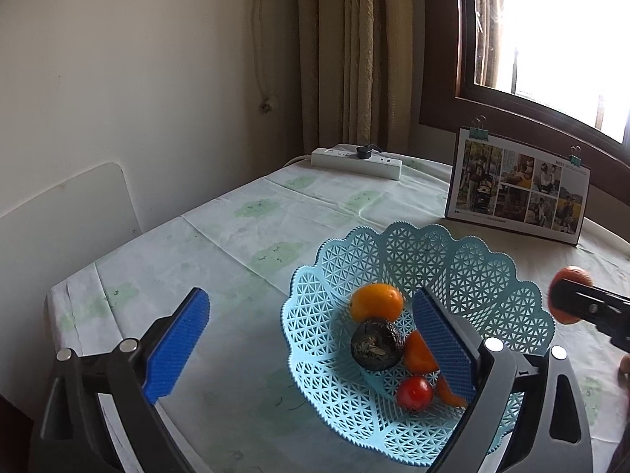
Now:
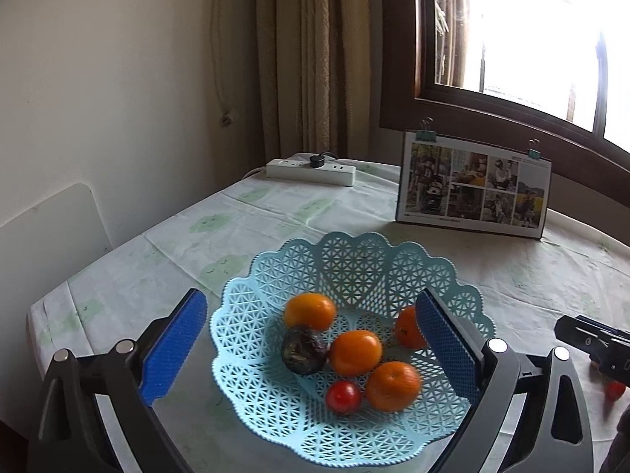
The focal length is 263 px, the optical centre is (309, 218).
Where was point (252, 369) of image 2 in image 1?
[321, 367]
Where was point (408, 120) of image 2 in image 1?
[447, 118]
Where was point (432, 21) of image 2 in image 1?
[473, 21]
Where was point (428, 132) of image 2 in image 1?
[481, 130]
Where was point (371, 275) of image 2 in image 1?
[432, 268]
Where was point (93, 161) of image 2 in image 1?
[127, 140]
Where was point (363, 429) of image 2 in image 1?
[435, 426]
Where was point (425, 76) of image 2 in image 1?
[465, 75]
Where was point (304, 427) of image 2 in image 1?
[380, 427]
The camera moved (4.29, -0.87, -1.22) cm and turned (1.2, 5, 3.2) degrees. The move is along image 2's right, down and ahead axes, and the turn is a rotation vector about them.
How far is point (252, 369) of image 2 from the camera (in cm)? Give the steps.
In image 1: (321, 367)
Lens distortion: too large to triangulate
Depth by eye ≈ 16.9 cm
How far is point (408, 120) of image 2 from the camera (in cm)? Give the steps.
In image 1: (447, 118)
Lens distortion: too large to triangulate
Depth by eye ≈ 77.9 cm
